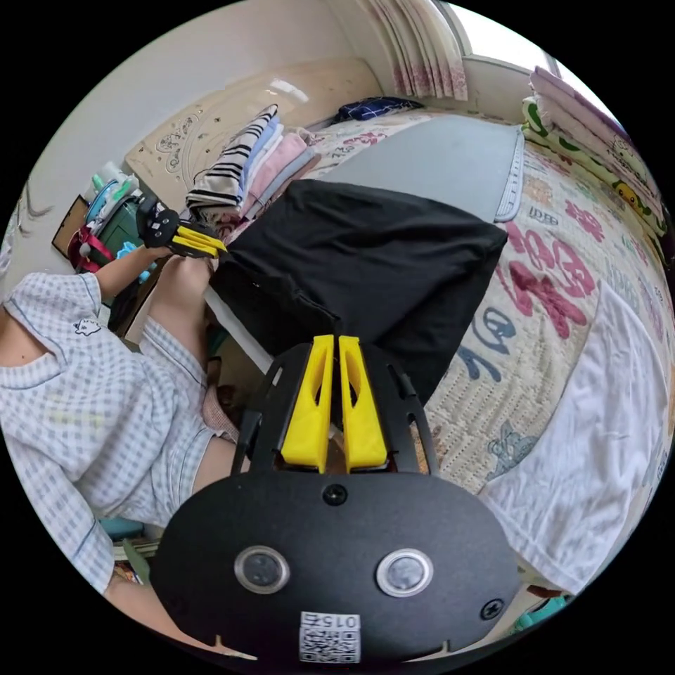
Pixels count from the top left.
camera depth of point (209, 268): 433 millimetres
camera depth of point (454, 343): 185 millimetres
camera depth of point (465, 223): 208 millimetres
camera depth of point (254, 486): 45 millimetres
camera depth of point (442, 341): 186 millimetres
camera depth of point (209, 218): 445 millimetres
